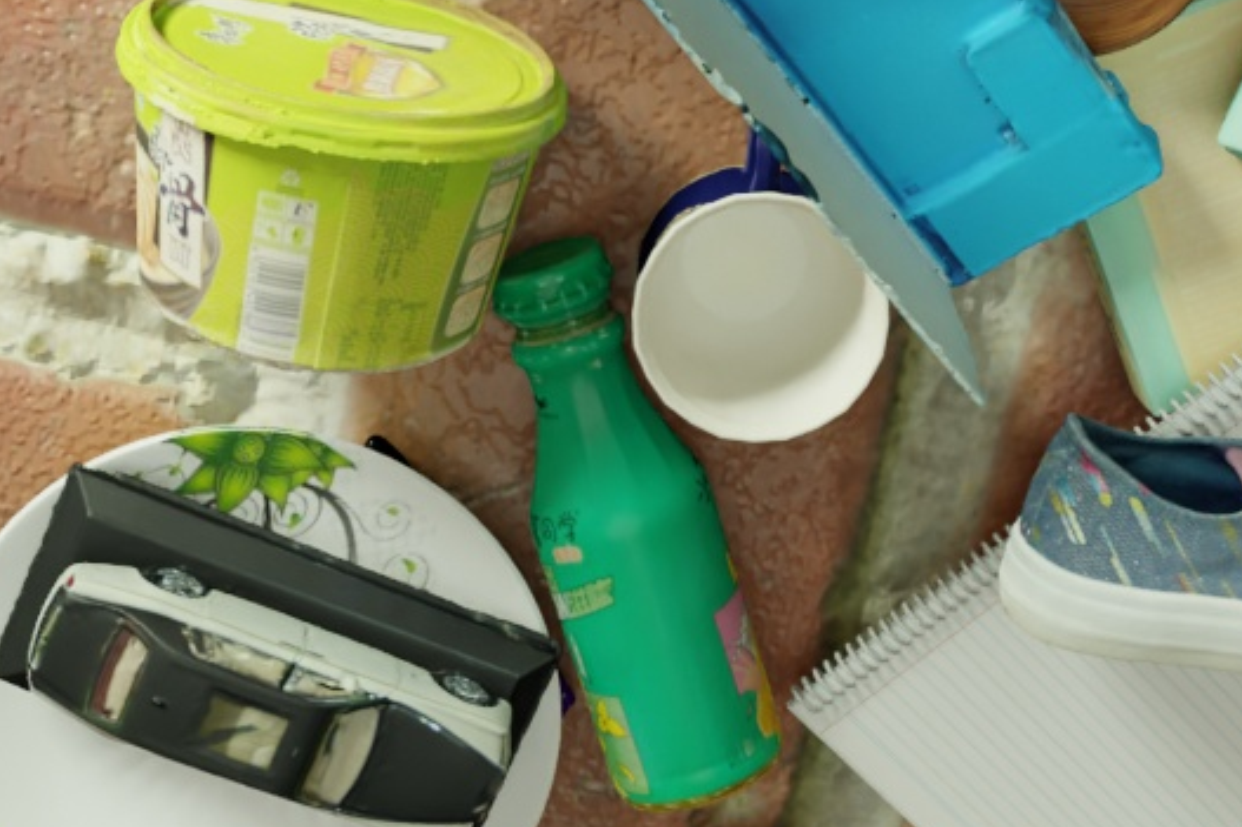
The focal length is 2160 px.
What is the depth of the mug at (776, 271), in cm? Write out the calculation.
Opposite edges: (665, 201), (832, 422)
Physical span parallel to the image plane: about 9.8 cm
Span in the image = sqrt((832 - 665)^2 + (422 - 201)^2) = 277 px
Distance from the camera = focal length * physical span / span in the image = 2160 * 9.8 / 277 = 76.4 cm
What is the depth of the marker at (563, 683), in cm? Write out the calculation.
Opposite edges: (377, 435), (574, 702)
Physical span parallel to the image plane: about 12.6 cm
Span in the image = sqrt((574 - 377)^2 + (702 - 435)^2) = 332 px
Distance from the camera = focal length * physical span / span in the image = 2160 * 12.6 / 332 = 82.0 cm
